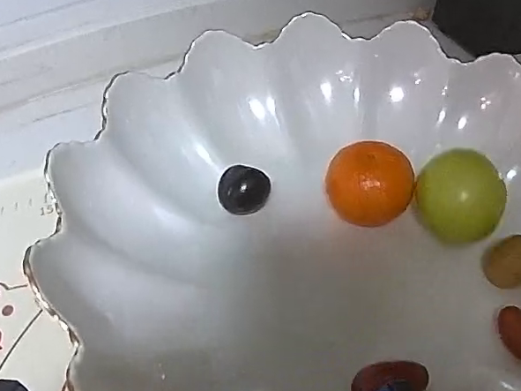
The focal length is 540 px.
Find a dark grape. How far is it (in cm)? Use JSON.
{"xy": [241, 189], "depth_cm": 27.5}
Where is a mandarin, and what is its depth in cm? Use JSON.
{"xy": [368, 184], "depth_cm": 25.6}
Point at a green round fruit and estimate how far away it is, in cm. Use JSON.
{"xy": [459, 198], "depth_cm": 24.4}
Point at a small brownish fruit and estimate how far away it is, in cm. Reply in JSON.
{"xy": [509, 260], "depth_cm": 23.1}
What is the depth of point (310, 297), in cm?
25.5
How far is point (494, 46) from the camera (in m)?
0.360
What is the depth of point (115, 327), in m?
0.228
